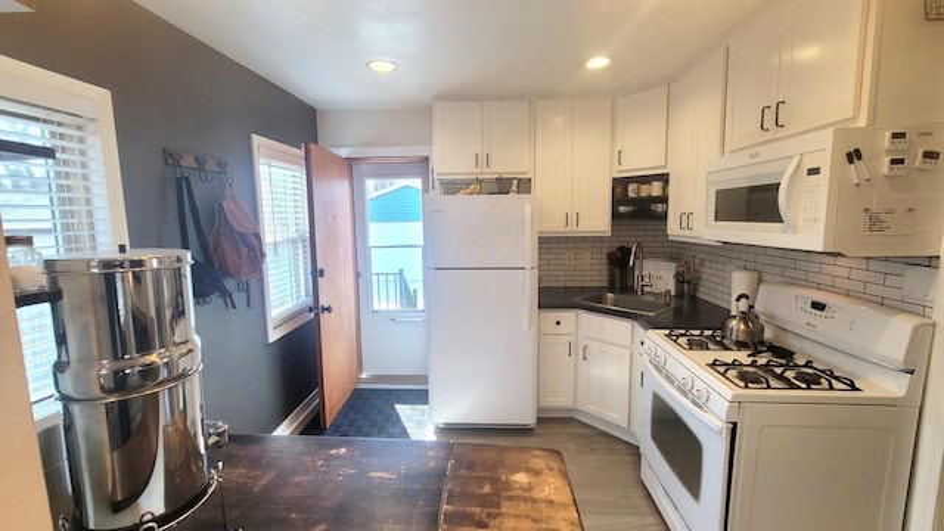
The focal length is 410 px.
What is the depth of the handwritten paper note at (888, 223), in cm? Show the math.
Endpoints: (861, 222), (915, 222)
Actual size: about 17.6 cm
Apparent size = 915 - 861 = 54 px
Depth = focal length * actual size / apparent size = 410 * 17.6 / 54 = 133.6 cm
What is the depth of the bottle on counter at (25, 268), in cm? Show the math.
Endpoints: (21, 235), (30, 293)
Actual size: about 9.4 cm
Apparent size = sqrt((30 - 21)^2 + (293 - 235)^2) = 59 px
Depth = focal length * actual size / apparent size = 410 * 9.4 / 59 = 65.3 cm
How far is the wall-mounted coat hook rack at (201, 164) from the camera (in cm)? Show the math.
Endpoints: (164, 160), (230, 173)
Actual size: about 32.4 cm
Apparent size = sqrt((230 - 164)^2 + (173 - 160)^2) = 67 px
Depth = focal length * actual size / apparent size = 410 * 32.4 / 67 = 198.3 cm
